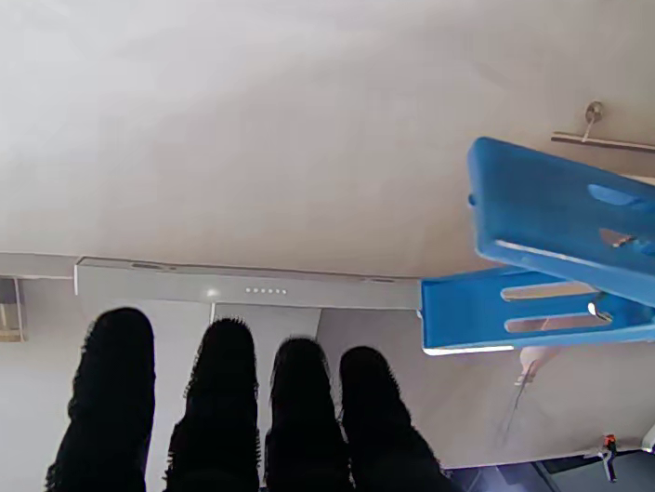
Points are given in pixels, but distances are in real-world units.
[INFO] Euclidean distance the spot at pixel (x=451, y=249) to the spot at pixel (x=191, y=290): 40.6 cm
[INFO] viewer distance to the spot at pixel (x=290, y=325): 82.5 cm
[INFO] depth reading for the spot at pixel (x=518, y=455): 111.3 cm
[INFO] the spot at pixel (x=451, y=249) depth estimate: 81.4 cm
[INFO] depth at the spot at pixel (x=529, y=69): 70.2 cm
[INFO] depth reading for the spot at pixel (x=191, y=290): 73.8 cm
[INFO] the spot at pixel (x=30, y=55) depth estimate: 57.0 cm
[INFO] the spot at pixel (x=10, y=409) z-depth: 78.5 cm
